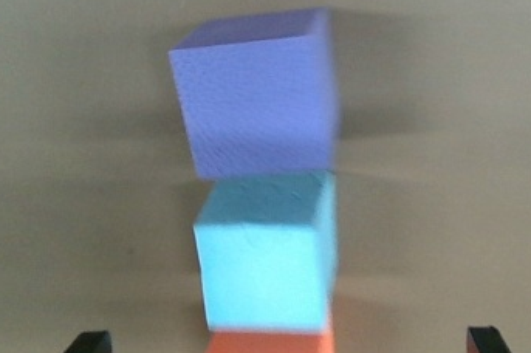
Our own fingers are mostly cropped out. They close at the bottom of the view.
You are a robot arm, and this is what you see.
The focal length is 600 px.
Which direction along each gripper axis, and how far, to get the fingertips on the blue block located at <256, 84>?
Go 0.019 meters to the left, 0.065 meters up and 0.094 meters forward.

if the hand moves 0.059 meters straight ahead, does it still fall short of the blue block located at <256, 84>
yes

